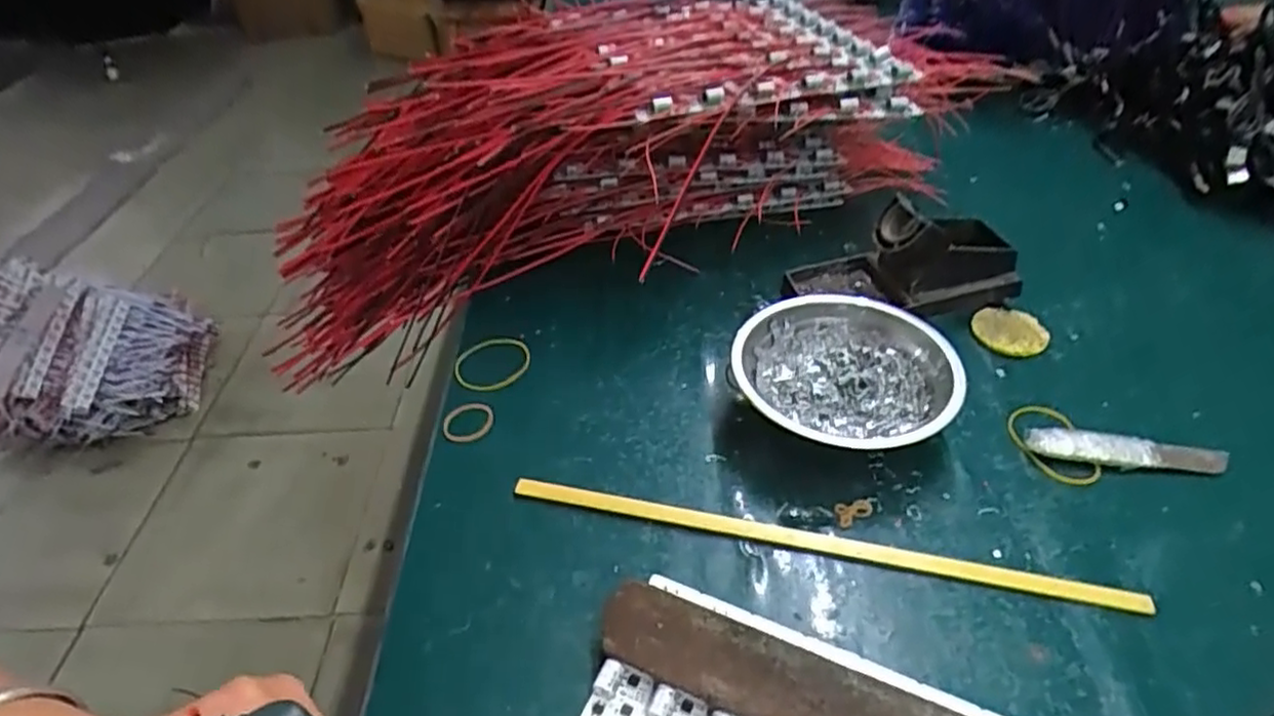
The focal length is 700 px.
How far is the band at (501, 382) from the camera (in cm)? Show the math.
Edges: (456, 382), (528, 346)
Real span ≈ 5.4 cm
Apparent span = √((528 - 456)² + (382 - 346)²) = 80 px
Depth = focal length · real span / apparent span = 700 · 5.4 / 80 = 47.3 cm
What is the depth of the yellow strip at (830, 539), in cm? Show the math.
Edges: (512, 487), (1157, 608)
Real span ≈ 33.7 cm
Apparent span = √((1157 - 512)² + (608 - 487)²) = 656 px
Depth = focal length · real span / apparent span = 700 · 33.7 / 656 = 36.0 cm
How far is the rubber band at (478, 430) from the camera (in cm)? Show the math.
Edges: (441, 422), (493, 422)
Real span ≈ 3.2 cm
Apparent span = 493 - 441 = 52 px
Depth = focal length · real span / apparent span = 700 · 3.2 / 52 = 43.1 cm
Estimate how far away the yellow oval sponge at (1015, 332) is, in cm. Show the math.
Edges: (969, 324), (1051, 339)
Real span ≈ 5.6 cm
Apparent span = √((1051 - 969)² + (339 - 324)²) = 83 px
Depth = focal length · real span / apparent span = 700 · 5.6 / 83 = 47.2 cm
